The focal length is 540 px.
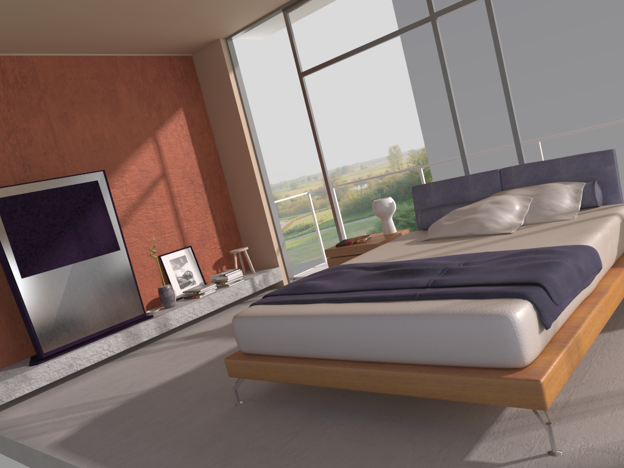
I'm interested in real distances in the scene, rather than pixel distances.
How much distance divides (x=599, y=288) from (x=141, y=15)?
15.0ft

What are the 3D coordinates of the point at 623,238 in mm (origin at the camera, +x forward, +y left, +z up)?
(3411, -1968, -29)

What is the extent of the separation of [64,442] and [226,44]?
484cm

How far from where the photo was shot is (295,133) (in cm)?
2364

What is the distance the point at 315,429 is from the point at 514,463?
1051mm

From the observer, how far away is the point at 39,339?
476cm

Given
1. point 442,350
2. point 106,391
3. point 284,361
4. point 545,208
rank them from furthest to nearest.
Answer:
point 106,391, point 545,208, point 284,361, point 442,350

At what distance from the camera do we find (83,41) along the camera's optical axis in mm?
5483

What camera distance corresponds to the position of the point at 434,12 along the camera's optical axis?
486 cm

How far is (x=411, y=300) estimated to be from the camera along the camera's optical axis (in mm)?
2643

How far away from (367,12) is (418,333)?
77.9 feet

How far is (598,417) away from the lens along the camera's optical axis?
7.47 feet

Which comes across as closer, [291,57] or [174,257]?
[174,257]

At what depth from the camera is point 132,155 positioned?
6158 mm

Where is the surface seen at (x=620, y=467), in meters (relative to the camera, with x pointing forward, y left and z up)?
(1.93, -1.10, -0.83)

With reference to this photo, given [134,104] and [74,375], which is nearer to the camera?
[74,375]

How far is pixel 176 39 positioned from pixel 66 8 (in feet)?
5.59

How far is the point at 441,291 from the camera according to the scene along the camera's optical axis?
2.57m

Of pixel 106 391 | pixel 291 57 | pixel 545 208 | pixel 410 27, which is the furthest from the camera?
pixel 291 57

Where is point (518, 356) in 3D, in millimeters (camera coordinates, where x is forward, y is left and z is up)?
(2164, -826, -489)

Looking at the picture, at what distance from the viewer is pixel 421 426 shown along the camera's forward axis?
2.56m

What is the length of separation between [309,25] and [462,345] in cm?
2319

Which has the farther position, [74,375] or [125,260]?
[125,260]
